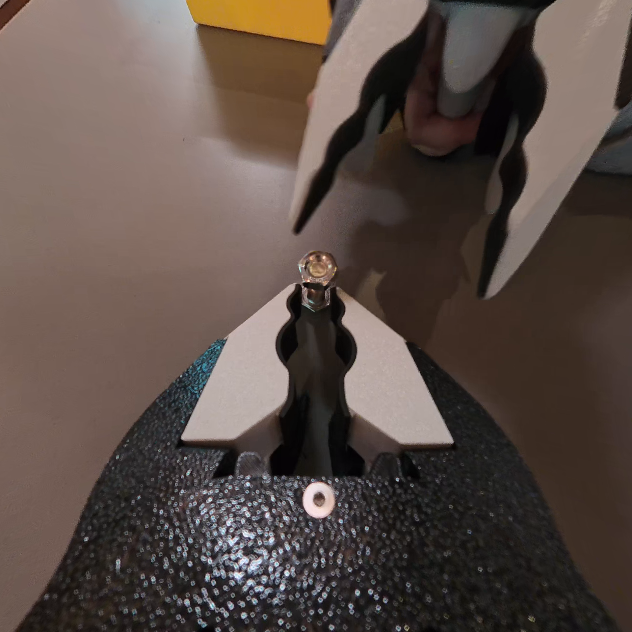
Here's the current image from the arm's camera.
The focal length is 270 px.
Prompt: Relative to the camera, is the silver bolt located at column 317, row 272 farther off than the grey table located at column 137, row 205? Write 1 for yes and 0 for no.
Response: 0

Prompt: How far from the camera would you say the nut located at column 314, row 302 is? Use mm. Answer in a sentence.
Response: The nut located at column 314, row 302 sits 143 mm from the camera.

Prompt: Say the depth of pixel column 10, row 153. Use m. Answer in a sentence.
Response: The camera sees pixel column 10, row 153 at a depth of 0.187 m.

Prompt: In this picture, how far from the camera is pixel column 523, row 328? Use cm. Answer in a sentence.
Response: Relative to the camera, pixel column 523, row 328 sits at a depth of 15.3 cm.

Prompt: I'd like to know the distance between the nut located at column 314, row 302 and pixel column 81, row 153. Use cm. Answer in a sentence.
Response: distance from the nut located at column 314, row 302 to pixel column 81, row 153 is roughly 20.2 cm

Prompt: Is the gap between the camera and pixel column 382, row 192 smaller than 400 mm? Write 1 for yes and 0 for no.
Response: 1

